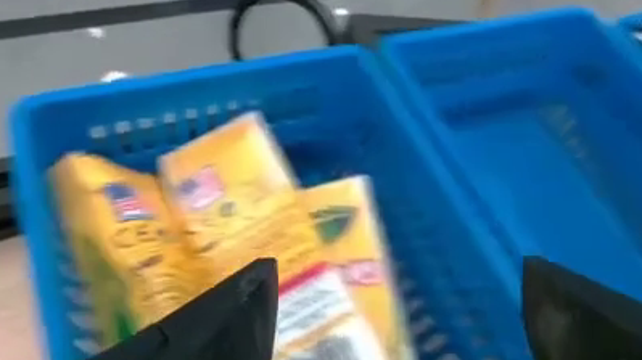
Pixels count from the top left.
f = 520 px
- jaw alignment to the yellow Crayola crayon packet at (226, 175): Left 4.9 cm / up 0.1 cm.
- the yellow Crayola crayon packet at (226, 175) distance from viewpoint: 16.6 cm.
